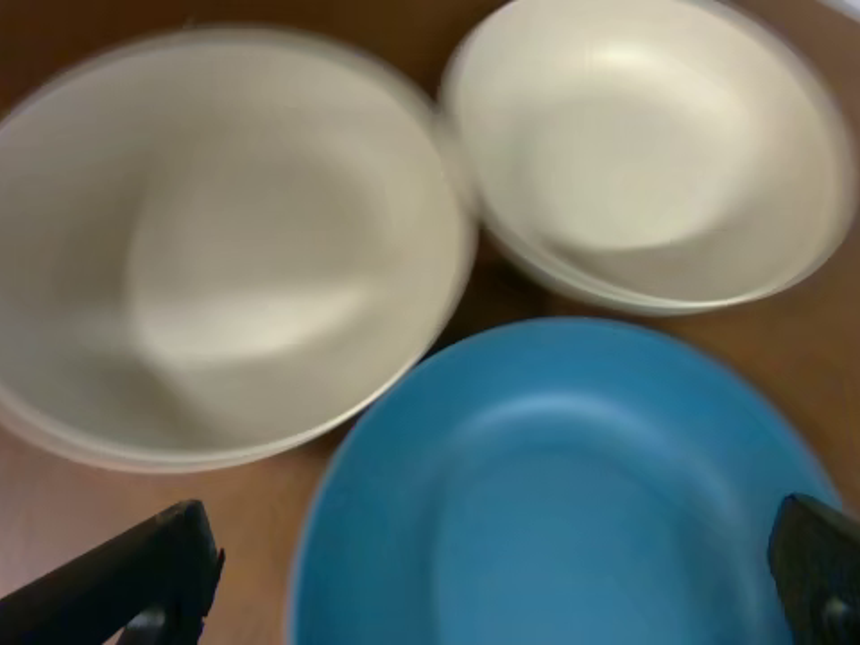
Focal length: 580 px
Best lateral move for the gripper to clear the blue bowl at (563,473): left.
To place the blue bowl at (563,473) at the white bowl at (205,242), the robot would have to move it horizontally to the left in the image.
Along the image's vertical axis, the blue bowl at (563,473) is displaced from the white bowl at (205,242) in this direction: down.
